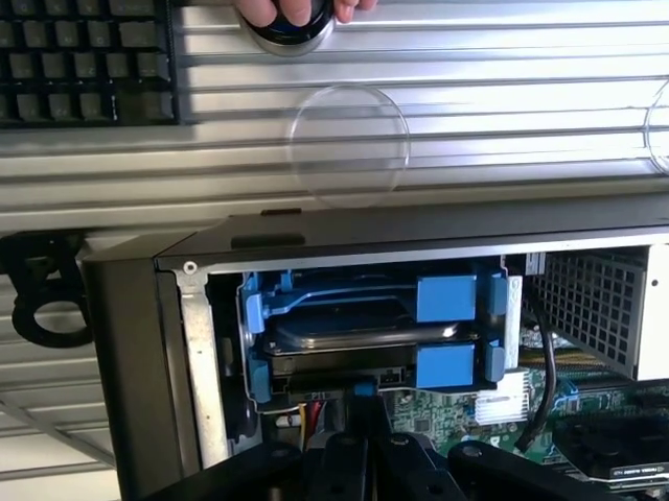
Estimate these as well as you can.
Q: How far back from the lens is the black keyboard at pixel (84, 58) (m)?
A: 0.26
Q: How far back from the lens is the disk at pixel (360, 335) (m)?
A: 0.19
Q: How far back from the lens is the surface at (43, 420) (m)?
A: 0.34
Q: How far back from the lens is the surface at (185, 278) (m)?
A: 0.15
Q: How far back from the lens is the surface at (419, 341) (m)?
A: 0.19
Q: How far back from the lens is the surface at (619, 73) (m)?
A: 0.33
